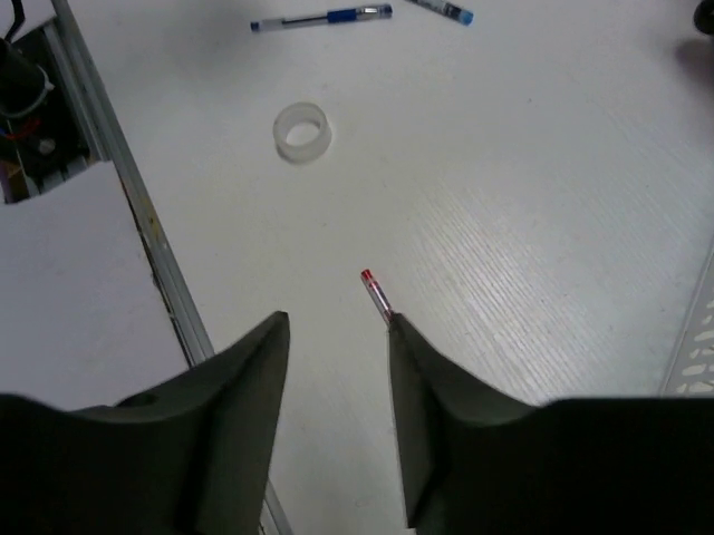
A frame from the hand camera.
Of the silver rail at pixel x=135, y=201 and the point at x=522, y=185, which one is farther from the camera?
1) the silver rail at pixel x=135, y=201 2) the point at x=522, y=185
1)
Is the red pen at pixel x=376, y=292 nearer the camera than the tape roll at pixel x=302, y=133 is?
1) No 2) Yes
2)
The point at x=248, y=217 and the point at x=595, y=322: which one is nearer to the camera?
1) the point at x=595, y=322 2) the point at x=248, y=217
1)
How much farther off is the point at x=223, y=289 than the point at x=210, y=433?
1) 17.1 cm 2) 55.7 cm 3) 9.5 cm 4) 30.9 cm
4)
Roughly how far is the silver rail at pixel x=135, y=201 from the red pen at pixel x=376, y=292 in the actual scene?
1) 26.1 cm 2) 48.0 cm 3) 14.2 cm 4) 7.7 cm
1)
